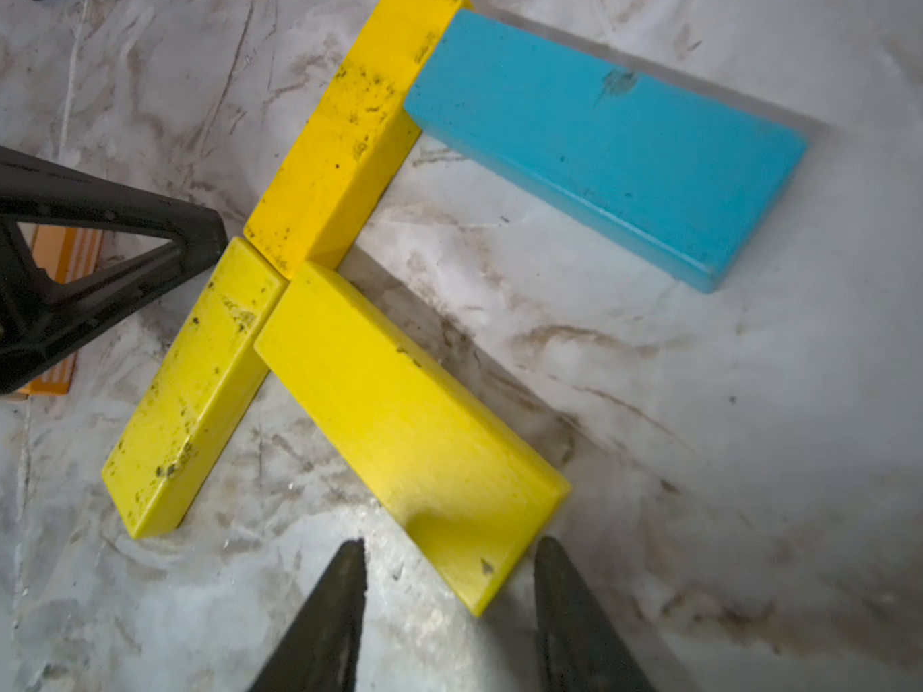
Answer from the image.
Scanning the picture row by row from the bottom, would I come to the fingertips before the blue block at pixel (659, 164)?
Yes
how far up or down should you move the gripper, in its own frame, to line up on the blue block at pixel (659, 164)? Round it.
Up: 7 centimetres
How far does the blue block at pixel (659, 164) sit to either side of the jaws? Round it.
Right: 4 centimetres
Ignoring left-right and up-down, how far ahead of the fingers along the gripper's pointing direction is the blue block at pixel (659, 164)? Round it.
3 centimetres
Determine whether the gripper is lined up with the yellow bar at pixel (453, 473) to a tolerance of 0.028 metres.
Yes
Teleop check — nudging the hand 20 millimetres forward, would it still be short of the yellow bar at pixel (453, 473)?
No
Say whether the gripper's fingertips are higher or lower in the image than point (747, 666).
Higher
